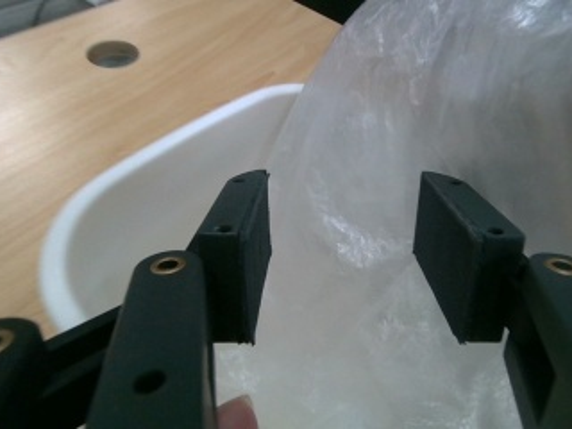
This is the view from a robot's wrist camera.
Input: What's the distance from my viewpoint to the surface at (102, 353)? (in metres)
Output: 0.074 m
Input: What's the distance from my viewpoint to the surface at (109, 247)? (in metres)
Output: 0.119 m
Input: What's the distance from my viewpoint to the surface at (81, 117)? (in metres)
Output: 0.352 m
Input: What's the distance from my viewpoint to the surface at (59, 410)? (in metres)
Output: 0.067 m
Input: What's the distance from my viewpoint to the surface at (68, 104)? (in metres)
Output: 0.359 m
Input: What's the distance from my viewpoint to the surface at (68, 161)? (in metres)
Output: 0.320 m
